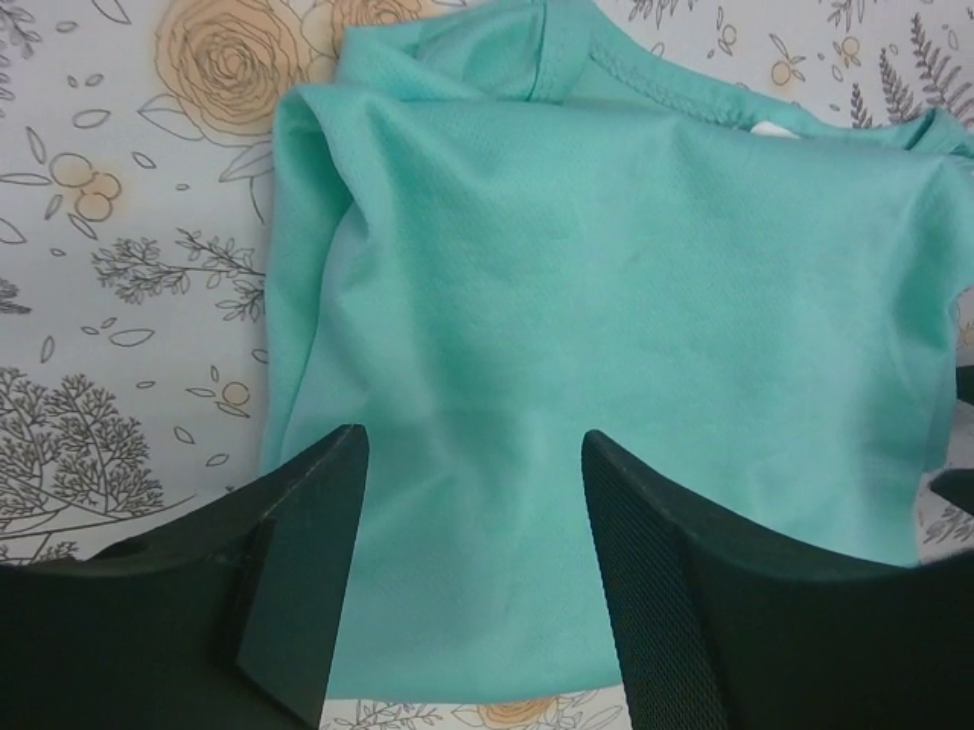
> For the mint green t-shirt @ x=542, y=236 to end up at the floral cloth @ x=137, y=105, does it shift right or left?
Left.
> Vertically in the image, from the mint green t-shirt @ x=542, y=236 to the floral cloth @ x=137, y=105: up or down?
Up.
